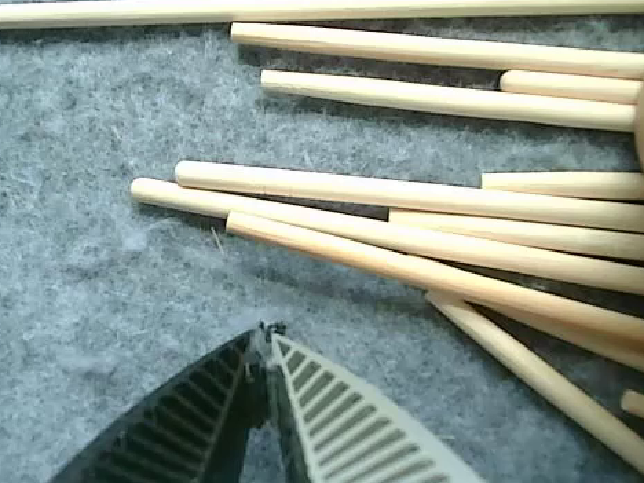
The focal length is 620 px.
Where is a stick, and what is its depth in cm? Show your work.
Pixel: (414, 97)
Edges: (262, 80), (633, 120)
Size in the image = √((633 - 262)² + (120 - 80)²) = 373 px
Actual size ≈ 7.8 cm
Depth = focal length · actual size / size in the image = 620 · 7.8 / 373 = 13.0 cm
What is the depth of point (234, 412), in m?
0.108
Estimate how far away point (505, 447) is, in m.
0.129
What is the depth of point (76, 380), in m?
0.141
